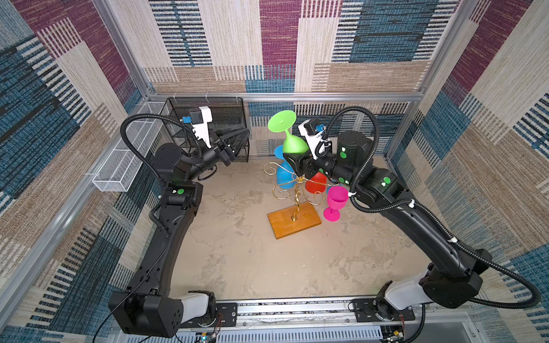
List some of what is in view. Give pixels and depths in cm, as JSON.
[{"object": "pink wine glass", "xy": [331, 214], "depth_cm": 98.5}, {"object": "aluminium base rail", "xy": [332, 321], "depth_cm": 74.0}]
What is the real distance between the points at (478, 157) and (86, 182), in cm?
121.0
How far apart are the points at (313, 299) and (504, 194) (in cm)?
68.0
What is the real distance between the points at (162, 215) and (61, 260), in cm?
35.7
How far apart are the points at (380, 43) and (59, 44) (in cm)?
100.2
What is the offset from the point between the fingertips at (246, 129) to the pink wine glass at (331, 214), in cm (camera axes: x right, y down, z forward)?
32.9, 29.5, 41.2
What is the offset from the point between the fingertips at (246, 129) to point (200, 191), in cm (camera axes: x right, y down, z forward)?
-10.8, 16.2, -3.5
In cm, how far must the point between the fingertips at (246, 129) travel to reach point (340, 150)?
25.5
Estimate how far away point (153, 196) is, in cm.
99.6
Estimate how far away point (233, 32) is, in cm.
77.1
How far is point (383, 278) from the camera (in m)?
0.83
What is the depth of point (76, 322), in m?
0.61
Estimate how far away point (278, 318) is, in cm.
74.6
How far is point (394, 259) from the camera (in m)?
0.87
